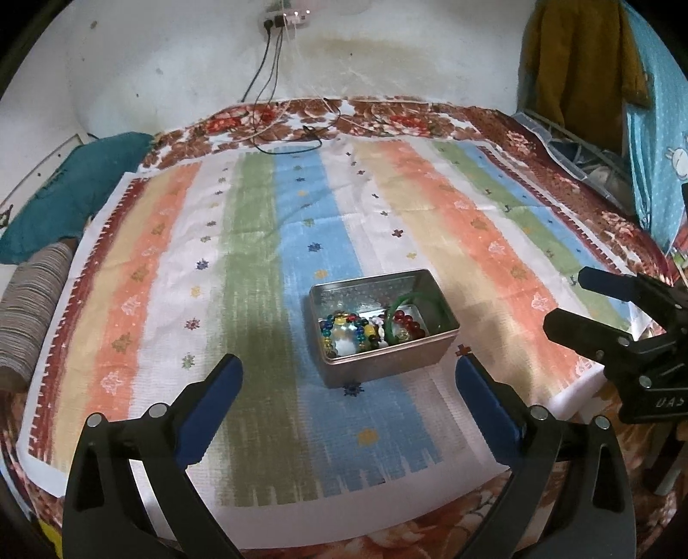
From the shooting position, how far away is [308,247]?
1.349ft

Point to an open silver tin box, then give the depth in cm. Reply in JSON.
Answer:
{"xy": [447, 320], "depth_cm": 26.4}

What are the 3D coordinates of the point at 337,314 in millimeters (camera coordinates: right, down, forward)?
(-13, 36, 314)

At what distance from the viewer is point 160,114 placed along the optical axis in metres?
0.686

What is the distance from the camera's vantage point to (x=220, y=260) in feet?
1.259

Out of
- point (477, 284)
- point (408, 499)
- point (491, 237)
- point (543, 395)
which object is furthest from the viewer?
point (491, 237)

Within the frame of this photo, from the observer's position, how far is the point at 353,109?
0.822 m

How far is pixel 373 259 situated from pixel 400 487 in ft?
1.015

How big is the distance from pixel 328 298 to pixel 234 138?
74.2 centimetres

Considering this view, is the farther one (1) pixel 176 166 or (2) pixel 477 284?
(1) pixel 176 166

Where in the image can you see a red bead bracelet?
(408, 323)

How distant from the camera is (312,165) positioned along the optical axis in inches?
23.60

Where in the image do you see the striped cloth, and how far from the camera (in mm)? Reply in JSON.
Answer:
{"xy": [430, 206], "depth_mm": 503}

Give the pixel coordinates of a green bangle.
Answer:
(415,299)

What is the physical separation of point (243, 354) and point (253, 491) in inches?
6.13

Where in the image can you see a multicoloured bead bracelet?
(344, 328)

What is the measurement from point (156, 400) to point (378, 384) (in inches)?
10.34

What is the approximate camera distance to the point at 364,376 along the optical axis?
260 mm

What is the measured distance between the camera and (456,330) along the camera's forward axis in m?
0.245

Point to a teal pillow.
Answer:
[72,189]

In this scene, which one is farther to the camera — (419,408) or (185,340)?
(185,340)

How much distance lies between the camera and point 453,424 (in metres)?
0.229

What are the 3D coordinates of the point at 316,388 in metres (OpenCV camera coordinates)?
(-0.034, 0.111, 0.264)
